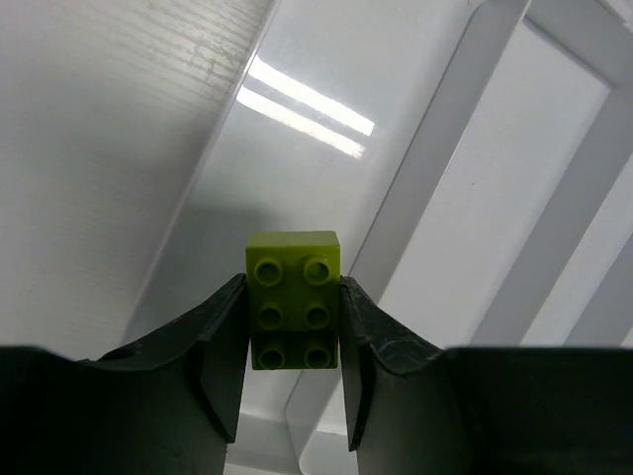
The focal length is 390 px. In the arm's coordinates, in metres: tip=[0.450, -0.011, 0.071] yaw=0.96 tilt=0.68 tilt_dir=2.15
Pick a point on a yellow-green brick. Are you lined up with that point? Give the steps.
Yellow-green brick: at (293, 266)
Spot straight below the gripper: (295, 284)
Error right in the image: about -0.004 m
Error up in the image: about 0.013 m
Image right, in the arm's axes = (cos(yaw), sin(yaw)) = (cos(0.96), sin(0.96)) = (0.574, 0.819)
Image up, in the arm's axes = (-sin(yaw), cos(yaw)) = (-0.819, 0.574)
Move = error right * image right + error up * image up = -0.004 * (0.574, 0.819) + 0.013 * (-0.819, 0.574) = (-0.013, 0.004) m
Goal = tip + move = (0.450, -0.011) + (-0.013, 0.004) = (0.437, -0.007) m
Length of the move = sqrt((-0.013)^2 + 0.004^2) = 0.014 m
Lined up (within 0.02 m)? 0.014 < 0.02, so yes
